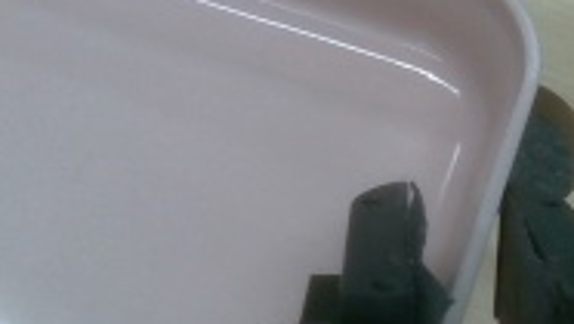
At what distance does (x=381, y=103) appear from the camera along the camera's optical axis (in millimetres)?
169

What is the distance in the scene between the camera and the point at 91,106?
0.185 m

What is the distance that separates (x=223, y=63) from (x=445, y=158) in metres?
0.064

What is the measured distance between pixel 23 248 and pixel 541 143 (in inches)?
6.31

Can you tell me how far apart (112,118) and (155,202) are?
26mm

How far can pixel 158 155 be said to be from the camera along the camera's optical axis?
176 millimetres

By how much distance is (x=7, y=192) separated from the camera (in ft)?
0.591

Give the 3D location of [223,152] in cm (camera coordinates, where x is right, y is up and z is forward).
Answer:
(-1.5, 0.2, 17.3)

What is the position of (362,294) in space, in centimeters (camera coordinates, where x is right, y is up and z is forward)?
(0.9, -1.5, 7.6)

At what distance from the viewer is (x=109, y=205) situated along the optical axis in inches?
6.85

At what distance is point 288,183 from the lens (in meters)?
0.167

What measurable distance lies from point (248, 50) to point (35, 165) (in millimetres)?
61

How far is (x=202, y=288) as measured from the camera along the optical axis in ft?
0.528

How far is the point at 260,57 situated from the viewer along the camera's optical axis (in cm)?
18.0

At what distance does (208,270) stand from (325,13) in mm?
72

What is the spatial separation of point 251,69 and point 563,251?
11.5 centimetres

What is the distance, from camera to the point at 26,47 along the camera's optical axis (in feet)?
0.638

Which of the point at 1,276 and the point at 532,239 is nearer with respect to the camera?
the point at 532,239

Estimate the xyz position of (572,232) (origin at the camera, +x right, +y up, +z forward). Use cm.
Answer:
(3.7, -0.9, 8.3)

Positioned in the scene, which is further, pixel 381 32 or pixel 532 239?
pixel 381 32
